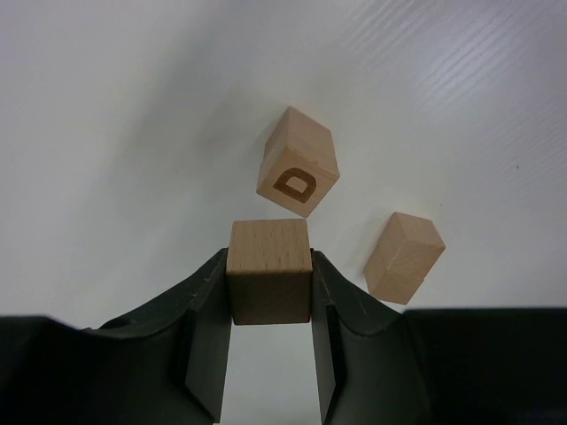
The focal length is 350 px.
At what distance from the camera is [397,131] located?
0.692 feet

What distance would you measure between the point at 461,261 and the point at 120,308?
296mm

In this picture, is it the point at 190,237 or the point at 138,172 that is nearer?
the point at 138,172

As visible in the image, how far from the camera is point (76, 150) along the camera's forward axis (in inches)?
8.71

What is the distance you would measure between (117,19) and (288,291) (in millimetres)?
164

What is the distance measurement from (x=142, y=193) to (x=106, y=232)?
0.163ft

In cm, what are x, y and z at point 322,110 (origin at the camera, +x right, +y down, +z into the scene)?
(2.1, -6.0, 20.4)

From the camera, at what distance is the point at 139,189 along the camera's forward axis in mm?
238

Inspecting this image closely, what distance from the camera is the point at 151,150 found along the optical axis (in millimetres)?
220

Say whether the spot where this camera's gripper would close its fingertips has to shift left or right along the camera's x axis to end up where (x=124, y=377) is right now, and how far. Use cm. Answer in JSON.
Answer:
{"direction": "left", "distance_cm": 1.8}

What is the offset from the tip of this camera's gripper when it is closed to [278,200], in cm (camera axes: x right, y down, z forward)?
(0.3, -2.5, 2.3)

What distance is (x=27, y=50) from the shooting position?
0.187 meters

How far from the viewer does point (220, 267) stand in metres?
0.117

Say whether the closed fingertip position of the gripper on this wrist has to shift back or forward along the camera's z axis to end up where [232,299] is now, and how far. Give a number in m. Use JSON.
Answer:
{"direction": "back", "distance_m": 0.022}

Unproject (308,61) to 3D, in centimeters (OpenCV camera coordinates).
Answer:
(1.2, -8.2, 18.8)

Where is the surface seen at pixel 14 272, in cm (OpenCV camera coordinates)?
(-22.8, 5.0, 28.7)

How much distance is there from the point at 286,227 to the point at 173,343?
0.078 meters

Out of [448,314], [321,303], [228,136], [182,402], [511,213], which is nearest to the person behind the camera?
[448,314]

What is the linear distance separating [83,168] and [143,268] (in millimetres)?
94

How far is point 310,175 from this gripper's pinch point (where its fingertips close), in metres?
0.042

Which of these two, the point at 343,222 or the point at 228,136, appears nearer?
the point at 228,136

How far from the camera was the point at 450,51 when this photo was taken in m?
0.184

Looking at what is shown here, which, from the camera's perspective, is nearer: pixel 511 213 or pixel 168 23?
pixel 168 23

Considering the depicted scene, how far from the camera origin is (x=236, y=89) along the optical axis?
19.8cm

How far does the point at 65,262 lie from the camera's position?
0.918 ft

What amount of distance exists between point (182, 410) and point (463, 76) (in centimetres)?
20.6

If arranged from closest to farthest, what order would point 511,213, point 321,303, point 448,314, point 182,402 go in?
point 448,314, point 182,402, point 321,303, point 511,213
